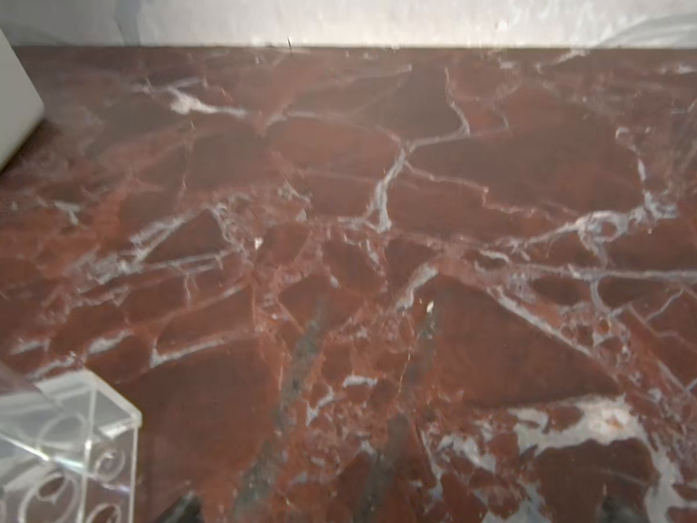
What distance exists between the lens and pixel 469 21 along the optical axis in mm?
389

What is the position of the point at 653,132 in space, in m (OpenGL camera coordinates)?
(0.216, 0.085, -0.259)

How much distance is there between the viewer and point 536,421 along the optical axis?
5.76 inches

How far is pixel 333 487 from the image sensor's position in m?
0.141

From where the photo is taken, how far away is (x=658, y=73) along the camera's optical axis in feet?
1.011

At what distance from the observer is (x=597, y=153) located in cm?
25.0

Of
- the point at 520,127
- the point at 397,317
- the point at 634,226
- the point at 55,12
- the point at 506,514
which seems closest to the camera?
the point at 506,514

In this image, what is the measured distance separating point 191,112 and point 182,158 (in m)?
0.056

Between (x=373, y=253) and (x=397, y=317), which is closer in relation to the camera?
(x=397, y=317)

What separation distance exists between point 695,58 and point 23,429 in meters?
0.496

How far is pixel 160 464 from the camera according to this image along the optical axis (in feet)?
0.509

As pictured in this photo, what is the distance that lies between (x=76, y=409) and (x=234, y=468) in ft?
0.181

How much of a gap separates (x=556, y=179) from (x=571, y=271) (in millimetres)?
71

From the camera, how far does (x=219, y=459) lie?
153 millimetres

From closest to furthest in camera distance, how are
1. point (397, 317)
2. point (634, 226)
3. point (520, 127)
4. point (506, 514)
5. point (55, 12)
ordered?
point (506, 514) → point (397, 317) → point (634, 226) → point (520, 127) → point (55, 12)

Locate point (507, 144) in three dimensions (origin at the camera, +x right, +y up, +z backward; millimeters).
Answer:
(111, 75, -264)

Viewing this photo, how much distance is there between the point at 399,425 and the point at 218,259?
0.418 ft

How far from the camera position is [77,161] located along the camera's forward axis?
0.290 metres

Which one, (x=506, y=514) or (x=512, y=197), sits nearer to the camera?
(x=506, y=514)

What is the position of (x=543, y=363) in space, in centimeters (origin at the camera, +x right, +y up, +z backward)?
(8.6, -4.2, -16.2)

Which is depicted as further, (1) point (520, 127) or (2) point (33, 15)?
(2) point (33, 15)

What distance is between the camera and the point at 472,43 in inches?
15.77

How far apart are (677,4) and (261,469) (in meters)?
0.494
